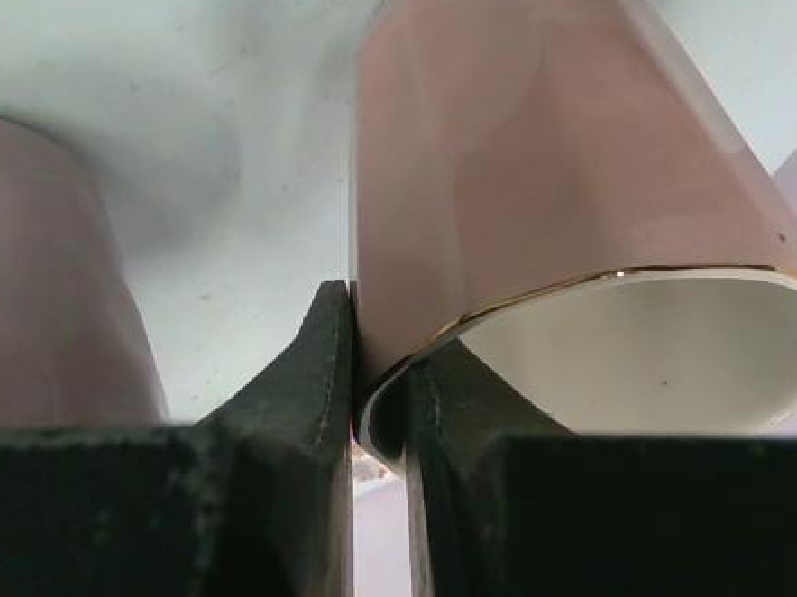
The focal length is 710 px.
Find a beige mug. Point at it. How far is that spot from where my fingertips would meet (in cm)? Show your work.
Where the fingertips would meet: at (381, 295), depth ≈ 14.9 cm
Beige mug: at (568, 211), depth ≈ 10.2 cm
Ahead = object depth − fingertip depth = 10.2 − 14.9 = -4.7 cm
Right of the fingertips ≈ 2.8 cm
Down from the fingertips ≈ -1.7 cm
Total distance = √(ahead² + right² + down²) = √((-4.7)² + 2.8² + (-1.7)²) = 5.7 cm
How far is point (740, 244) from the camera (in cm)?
9.9
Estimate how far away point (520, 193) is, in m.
0.11
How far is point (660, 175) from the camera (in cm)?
10.6
